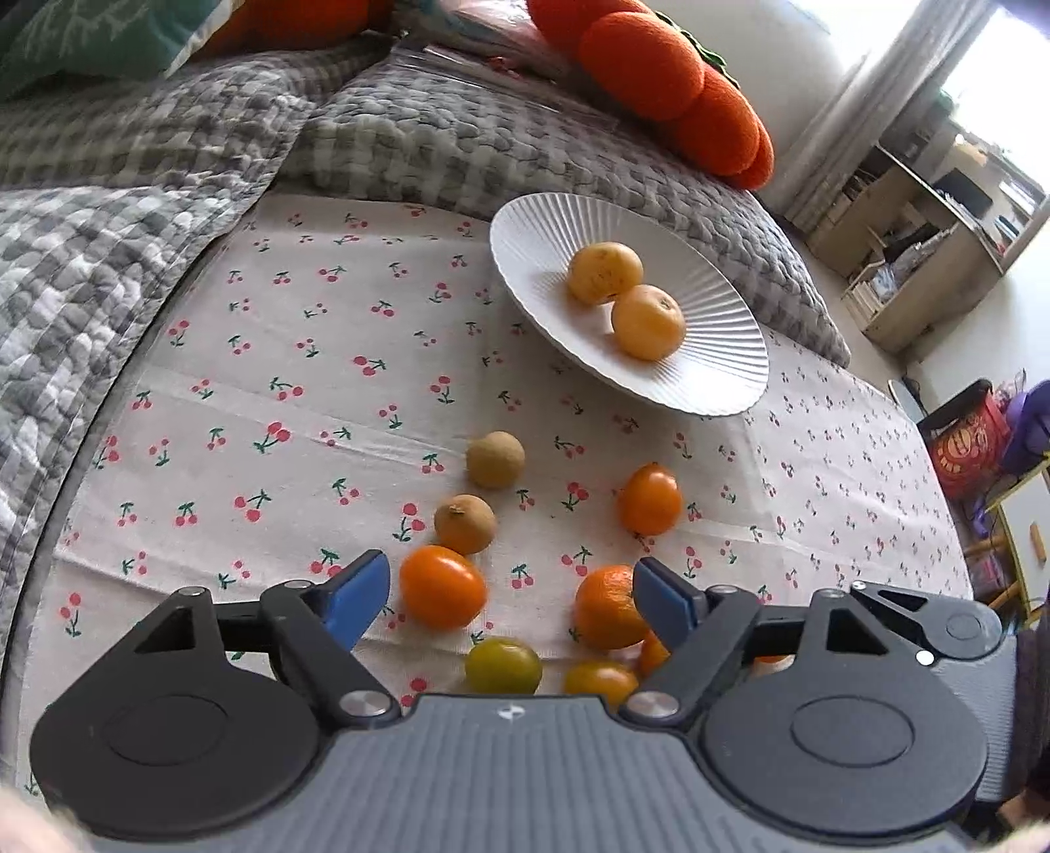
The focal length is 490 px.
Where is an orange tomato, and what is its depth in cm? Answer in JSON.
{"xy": [443, 588], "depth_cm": 17.9}
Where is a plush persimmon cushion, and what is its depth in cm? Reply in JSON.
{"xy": [636, 58], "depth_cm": 33.9}
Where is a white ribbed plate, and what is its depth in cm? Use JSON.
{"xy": [720, 371], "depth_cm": 30.7}
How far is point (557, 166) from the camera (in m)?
0.341
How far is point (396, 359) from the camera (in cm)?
25.9
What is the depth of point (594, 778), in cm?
4.6
